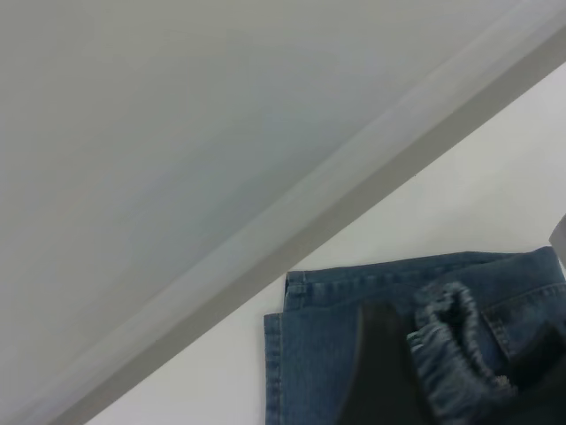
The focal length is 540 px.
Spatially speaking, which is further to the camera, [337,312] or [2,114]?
[337,312]

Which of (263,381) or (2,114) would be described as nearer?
(2,114)

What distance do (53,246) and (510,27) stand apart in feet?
1.718

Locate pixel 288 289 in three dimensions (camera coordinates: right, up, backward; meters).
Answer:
(-0.001, -0.075, -0.587)

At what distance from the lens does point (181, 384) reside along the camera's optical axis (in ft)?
1.882

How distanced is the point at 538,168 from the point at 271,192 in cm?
28.5

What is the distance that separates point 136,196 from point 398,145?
31.1 cm

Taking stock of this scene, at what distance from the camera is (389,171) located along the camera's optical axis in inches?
24.54

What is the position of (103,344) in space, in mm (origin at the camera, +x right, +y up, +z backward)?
(-199, -134, -585)

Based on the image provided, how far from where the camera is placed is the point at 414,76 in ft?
1.859

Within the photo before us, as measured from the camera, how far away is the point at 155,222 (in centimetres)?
50.0

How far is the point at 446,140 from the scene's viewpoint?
62.3cm

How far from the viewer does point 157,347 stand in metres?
0.599

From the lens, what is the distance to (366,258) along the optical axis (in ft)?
1.920

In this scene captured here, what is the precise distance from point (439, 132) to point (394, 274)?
182mm

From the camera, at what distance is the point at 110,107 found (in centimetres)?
38.5
